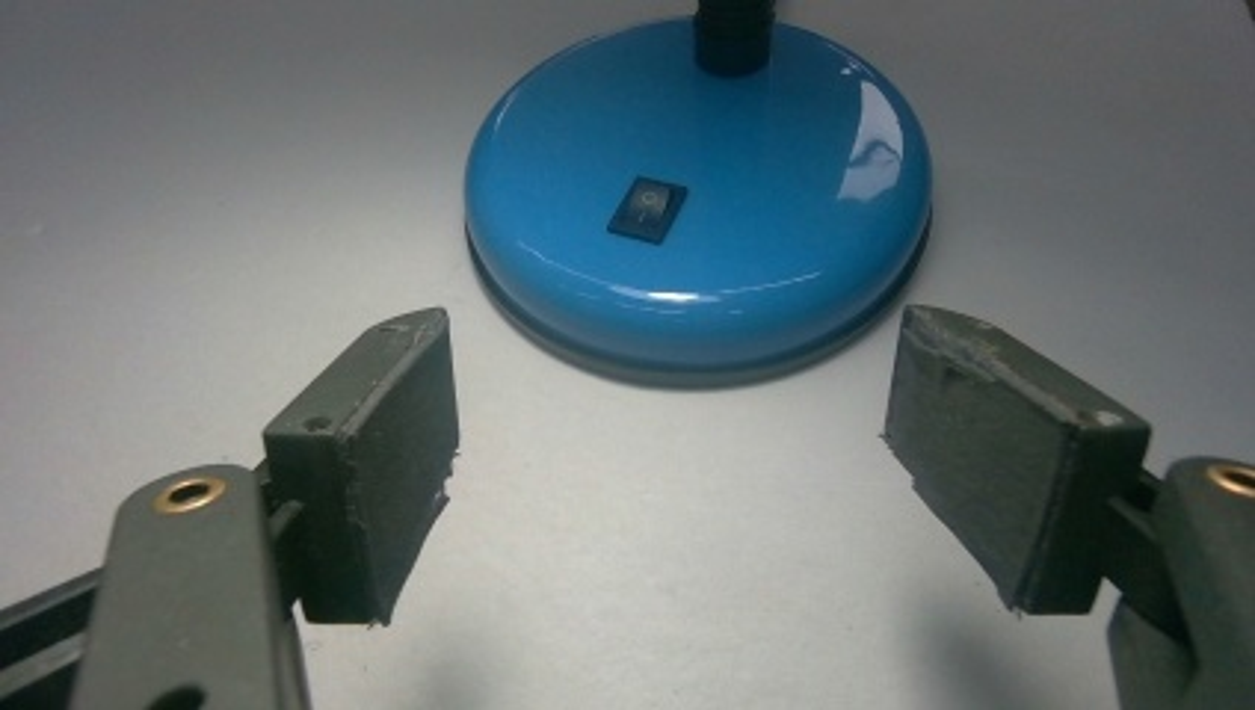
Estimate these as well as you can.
The small black rocker switch @ column 646, row 208 is how far from the camera? Approximately 17.0 cm.
Looking at the picture, what's the actual width of the small black rocker switch @ column 646, row 208? Approximately 1.4 cm.
